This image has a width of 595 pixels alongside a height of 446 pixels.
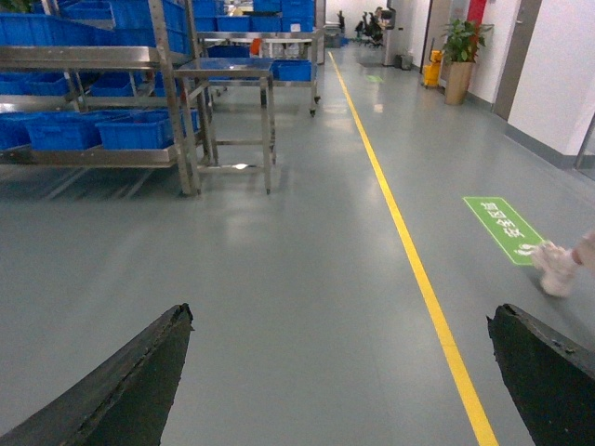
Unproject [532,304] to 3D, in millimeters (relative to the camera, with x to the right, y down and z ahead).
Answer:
(965, 308, 1571)

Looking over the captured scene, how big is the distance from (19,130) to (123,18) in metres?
0.930

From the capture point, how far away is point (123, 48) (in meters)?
1.878

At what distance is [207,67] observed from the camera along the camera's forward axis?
86.34 inches

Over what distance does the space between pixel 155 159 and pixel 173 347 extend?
229.4 centimetres

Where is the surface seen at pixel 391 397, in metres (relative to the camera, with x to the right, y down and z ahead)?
(0.282, 0.531, 1.192)

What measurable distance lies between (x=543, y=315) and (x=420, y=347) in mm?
565

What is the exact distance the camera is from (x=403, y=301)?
1577mm

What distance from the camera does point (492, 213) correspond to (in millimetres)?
2274

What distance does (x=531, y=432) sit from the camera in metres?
0.087

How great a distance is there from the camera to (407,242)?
1976 mm

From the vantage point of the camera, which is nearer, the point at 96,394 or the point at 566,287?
the point at 96,394

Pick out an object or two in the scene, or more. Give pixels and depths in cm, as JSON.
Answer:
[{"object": "light shoe", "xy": [557, 268], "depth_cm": 156.8}]

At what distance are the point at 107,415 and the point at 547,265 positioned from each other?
1924 mm

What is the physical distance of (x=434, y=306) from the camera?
5.101 feet

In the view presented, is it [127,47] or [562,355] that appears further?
[127,47]

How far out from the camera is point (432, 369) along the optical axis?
1.282 metres

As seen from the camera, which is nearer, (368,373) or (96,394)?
(96,394)
